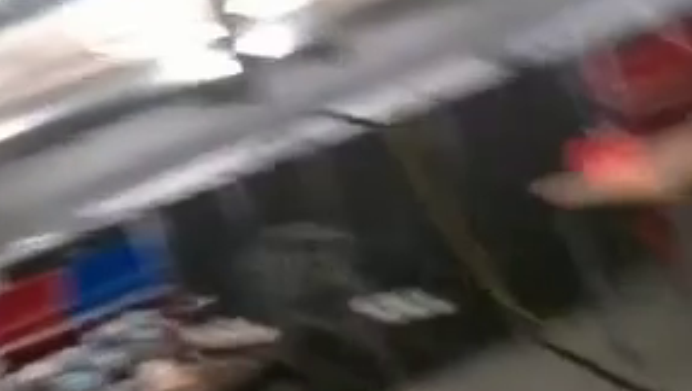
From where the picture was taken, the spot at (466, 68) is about 4.45 meters away.
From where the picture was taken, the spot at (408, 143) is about 4.49 meters away.
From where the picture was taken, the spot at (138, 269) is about 4.41 meters away.
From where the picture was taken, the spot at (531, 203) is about 4.50 meters away.
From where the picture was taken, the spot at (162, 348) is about 3.46 meters away.
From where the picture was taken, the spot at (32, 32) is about 4.20 meters away.
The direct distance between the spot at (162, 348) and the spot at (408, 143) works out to 1.84 meters.
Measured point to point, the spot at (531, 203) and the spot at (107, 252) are 2.43 meters apart.
